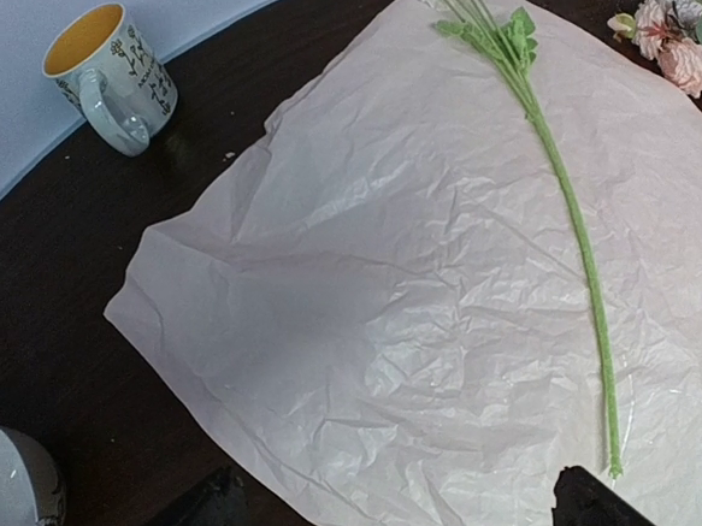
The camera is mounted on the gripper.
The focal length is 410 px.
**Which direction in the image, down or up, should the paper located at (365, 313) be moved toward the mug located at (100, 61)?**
up

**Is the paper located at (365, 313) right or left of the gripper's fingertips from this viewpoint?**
left

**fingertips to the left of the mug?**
No.

